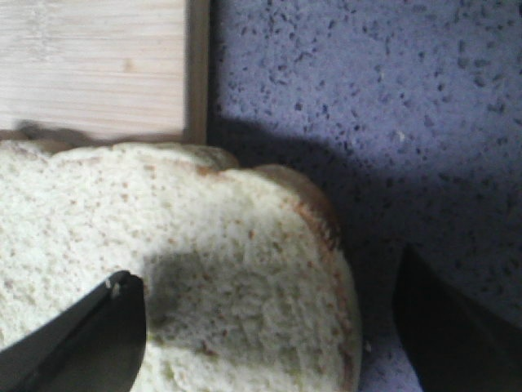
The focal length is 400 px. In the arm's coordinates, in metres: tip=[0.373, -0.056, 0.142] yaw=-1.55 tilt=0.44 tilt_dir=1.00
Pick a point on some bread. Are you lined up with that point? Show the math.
Bread: at (232, 247)
Spot straight below the gripper: (269, 296)
Error right in the image ≈ -0.011 m
Error up in the image ≈ 0.014 m
Image right, in the arm's axes = (cos(yaw), sin(yaw)) = (cos(-1.55), sin(-1.55)) = (0.021, -1.000)
Image up, in the arm's axes = (-sin(yaw), cos(yaw)) = (1.000, 0.021)
Move = error right × image right + error up × image up = -0.011 × (0.021, -1.000) + 0.014 × (1.000, 0.021) = (0.014, 0.011) m
New position = tip + move = (0.373, -0.056) + (0.014, 0.011) = (0.387, -0.045) m
Distance to move = √(0.014² + 0.011²) = 0.018 m
Lined up (within 0.02 m)? 0.018 < 0.02, so yes
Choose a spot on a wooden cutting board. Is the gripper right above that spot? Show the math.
Wooden cutting board: at (111, 71)
Spot straight below the gripper: (269, 296)
Error right in the image ≈ -0.063 m
Error up in the image ≈ 0.071 m
Image right, in the arm's axes = (cos(yaw), sin(yaw)) = (cos(-1.55), sin(-1.55)) = (0.021, -1.000)
Image up, in the arm's axes = (-sin(yaw), cos(yaw)) = (1.000, 0.021)
Move = error right × image right + error up × image up = -0.063 × (0.021, -1.000) + 0.071 × (1.000, 0.021) = (0.070, 0.064) m
New position = tip + move = (0.373, -0.056) + (0.070, 0.064) = (0.443, 0.008) m
Distance to move = √(0.070² + 0.064²) = 0.095 m
Lined up (within 0.02 m)? 0.095 ≥ 0.02, so no
